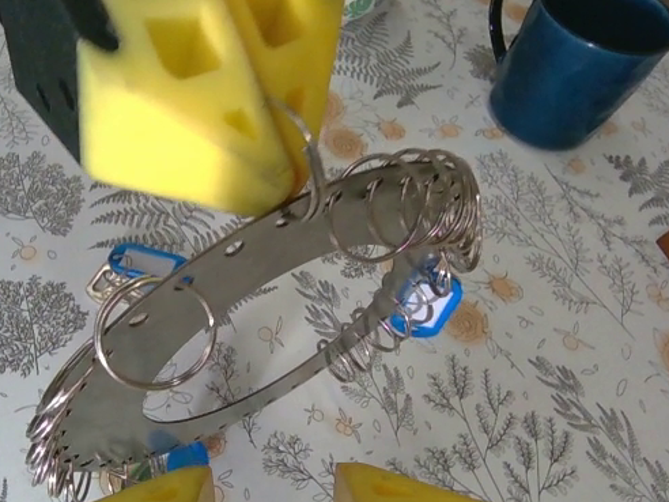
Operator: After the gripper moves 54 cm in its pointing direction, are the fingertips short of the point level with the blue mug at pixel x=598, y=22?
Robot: No
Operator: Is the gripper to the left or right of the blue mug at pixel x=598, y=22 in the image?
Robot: Left
